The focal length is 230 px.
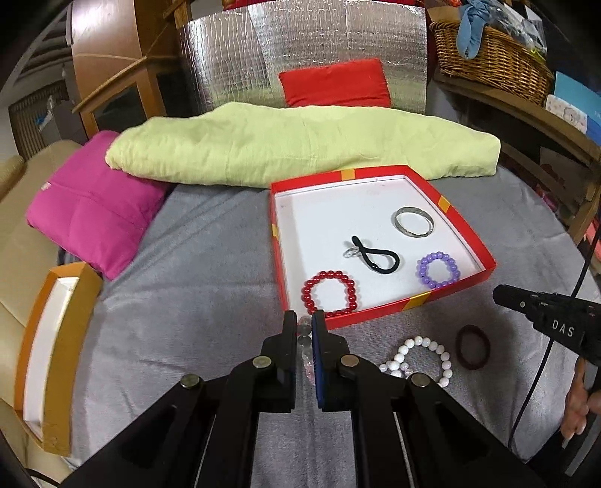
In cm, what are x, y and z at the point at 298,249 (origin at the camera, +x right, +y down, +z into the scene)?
(-0.2, -1.0, 30.6)

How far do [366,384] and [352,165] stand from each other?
40.9 centimetres

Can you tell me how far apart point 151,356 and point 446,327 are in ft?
1.13

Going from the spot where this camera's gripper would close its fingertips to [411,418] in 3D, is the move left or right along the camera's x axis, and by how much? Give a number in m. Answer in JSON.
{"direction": "right", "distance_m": 0.034}

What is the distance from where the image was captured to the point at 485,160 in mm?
369

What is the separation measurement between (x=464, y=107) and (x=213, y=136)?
3.644ft

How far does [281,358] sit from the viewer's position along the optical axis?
7.9 centimetres

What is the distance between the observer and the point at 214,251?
326 millimetres

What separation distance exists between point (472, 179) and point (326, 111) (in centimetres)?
42.8

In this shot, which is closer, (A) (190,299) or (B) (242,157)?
(A) (190,299)

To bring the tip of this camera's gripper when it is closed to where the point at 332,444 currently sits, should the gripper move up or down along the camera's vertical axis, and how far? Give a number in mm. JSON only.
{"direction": "down", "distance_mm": 128}

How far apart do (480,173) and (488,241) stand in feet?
0.84

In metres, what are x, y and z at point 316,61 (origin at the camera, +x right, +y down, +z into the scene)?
(0.065, -0.778, 0.662)

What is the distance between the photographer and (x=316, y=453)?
0.14 m

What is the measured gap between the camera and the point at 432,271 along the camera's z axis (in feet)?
0.82

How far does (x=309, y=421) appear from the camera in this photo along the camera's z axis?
16.7 cm

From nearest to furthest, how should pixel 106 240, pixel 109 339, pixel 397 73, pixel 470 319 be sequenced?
pixel 470 319
pixel 109 339
pixel 106 240
pixel 397 73

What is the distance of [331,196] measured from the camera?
37.7 cm

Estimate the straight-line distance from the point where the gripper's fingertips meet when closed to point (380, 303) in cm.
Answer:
14.0

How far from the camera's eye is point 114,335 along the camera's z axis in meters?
0.25

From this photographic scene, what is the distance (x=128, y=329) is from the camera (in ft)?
0.82

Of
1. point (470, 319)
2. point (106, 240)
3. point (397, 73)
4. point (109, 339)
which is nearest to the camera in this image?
point (470, 319)

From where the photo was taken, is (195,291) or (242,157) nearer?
(195,291)

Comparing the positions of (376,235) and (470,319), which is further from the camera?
(376,235)

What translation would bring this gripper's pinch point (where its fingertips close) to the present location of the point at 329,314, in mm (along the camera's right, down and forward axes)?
(31, 24, 102)

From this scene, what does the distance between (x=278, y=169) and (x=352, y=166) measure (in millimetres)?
139

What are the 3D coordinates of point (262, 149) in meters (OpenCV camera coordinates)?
(-0.066, -0.191, 0.370)
